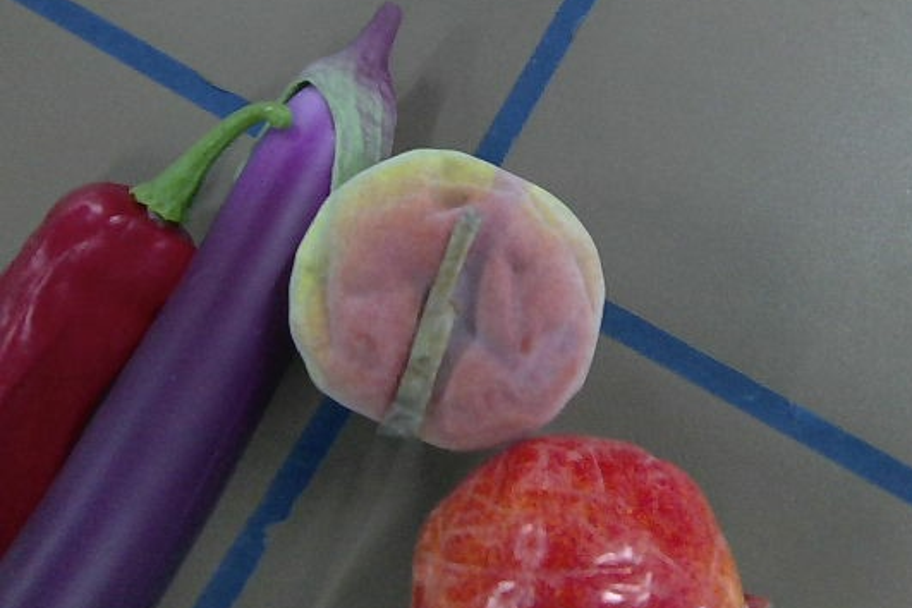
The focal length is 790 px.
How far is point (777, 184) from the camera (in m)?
0.264
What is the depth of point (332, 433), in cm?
24.3
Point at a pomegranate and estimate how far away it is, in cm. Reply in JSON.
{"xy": [577, 548], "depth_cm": 17.3}
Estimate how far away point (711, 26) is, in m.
0.279
